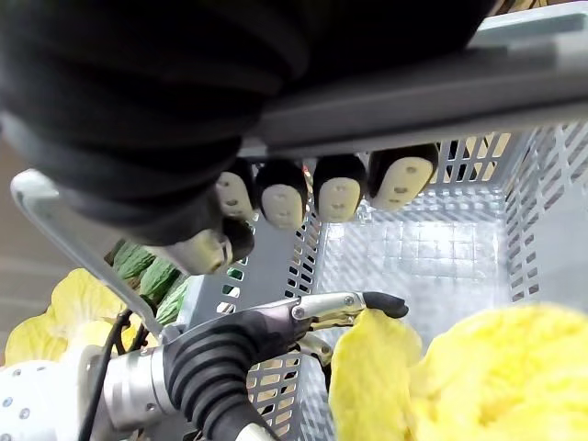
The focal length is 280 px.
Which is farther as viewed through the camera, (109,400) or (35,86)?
(109,400)

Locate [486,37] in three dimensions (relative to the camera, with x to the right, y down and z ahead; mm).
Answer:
(115, -111, 158)

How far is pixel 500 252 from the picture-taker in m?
0.31

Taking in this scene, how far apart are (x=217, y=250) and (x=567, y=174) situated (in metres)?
0.26

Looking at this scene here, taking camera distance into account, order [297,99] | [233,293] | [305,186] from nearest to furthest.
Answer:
[297,99] → [305,186] → [233,293]

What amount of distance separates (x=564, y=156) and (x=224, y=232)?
0.26 metres

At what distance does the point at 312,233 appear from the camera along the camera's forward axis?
0.38 meters

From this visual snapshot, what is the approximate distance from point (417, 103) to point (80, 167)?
0.236 ft

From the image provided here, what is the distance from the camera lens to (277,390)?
0.32 metres

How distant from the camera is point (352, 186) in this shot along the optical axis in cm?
8.9

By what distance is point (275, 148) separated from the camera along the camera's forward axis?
80mm

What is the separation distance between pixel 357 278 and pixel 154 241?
1.059 ft

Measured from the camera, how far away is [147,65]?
4.3 cm

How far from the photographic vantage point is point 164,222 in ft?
0.23

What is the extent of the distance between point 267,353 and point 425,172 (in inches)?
6.42

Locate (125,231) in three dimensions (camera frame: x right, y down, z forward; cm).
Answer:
(-4.1, 0.0, 7.0)

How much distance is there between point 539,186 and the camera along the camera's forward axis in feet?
0.80

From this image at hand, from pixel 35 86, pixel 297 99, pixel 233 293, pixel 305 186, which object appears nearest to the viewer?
pixel 35 86

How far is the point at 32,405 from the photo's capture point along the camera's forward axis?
0.16 metres

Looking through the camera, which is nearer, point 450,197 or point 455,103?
point 455,103

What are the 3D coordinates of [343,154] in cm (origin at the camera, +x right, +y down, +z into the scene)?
(1.7, -2.3, 8.5)

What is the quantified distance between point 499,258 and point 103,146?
1.235ft

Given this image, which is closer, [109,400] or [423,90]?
[423,90]
